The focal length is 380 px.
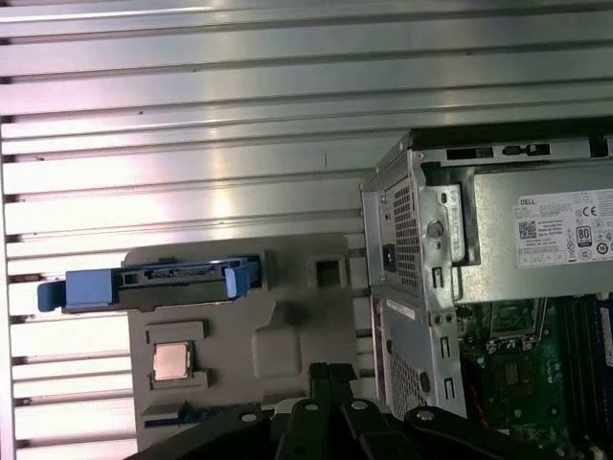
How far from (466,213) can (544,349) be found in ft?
0.782

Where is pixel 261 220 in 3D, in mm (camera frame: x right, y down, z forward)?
(-43, -13, 380)

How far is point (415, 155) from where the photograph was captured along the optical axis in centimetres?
21.4

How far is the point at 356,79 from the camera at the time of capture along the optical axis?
389mm

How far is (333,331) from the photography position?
1.215ft

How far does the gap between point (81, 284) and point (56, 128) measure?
9.72 inches

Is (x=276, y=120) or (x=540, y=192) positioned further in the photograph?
(x=276, y=120)

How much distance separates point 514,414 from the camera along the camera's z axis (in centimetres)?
35.7

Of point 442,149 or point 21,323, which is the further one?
point 21,323

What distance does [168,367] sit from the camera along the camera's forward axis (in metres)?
0.353

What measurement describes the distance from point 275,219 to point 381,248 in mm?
108

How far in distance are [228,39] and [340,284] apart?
0.892 feet

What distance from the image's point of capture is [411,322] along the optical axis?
0.237 meters

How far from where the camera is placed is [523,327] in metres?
0.359

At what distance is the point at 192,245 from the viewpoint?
37.3 cm

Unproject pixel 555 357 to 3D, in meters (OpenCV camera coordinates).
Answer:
(0.241, 0.119, 0.361)

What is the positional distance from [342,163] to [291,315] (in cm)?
15.9

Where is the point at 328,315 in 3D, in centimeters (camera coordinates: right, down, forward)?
(2.3, 7.9, 37.1)

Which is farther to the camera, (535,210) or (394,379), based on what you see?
(394,379)

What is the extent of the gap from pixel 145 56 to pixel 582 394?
0.542m

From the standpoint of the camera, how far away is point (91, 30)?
1.264ft

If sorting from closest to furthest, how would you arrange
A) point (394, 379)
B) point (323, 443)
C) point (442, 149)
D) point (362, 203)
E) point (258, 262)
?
point (323, 443), point (442, 149), point (394, 379), point (258, 262), point (362, 203)

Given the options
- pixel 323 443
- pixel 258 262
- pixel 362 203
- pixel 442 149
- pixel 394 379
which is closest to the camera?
pixel 323 443
